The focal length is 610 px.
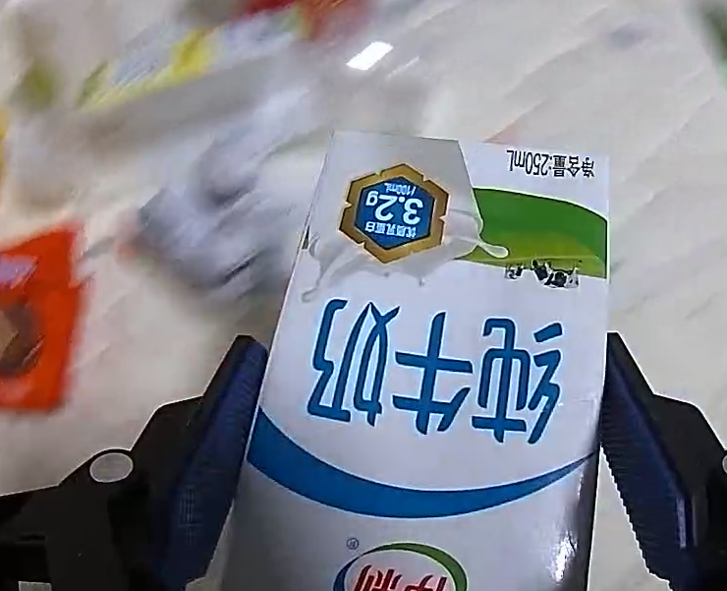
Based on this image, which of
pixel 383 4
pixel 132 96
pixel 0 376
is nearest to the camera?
pixel 0 376

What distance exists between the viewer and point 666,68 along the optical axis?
29.0 cm

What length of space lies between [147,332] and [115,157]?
112mm

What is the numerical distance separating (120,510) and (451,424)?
0.058 meters

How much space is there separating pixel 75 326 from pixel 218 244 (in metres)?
0.075

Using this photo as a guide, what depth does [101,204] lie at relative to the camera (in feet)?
0.932

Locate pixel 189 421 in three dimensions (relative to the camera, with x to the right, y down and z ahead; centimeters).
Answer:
(-2.8, 2.1, 9.5)

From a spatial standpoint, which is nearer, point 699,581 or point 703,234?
point 699,581

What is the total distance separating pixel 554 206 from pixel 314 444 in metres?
0.068

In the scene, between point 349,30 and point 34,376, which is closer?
point 34,376

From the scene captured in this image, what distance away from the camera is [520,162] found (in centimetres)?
12.7

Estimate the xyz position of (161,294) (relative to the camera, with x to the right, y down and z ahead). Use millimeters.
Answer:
(-88, 2, 254)

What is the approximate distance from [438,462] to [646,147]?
225mm

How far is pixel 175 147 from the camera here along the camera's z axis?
11.78 inches

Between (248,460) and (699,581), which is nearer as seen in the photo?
(699,581)

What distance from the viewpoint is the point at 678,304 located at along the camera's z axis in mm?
221

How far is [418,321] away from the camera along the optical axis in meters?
0.114

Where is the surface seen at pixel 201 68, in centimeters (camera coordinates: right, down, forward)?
(-7.2, -9.6, 24.4)

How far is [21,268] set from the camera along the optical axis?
0.235 m

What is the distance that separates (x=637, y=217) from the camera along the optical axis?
0.801 ft

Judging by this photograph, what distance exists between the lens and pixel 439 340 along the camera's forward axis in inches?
4.42

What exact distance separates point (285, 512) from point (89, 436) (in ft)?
0.505

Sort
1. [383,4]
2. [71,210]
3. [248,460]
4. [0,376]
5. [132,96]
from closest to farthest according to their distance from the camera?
[248,460], [0,376], [132,96], [71,210], [383,4]
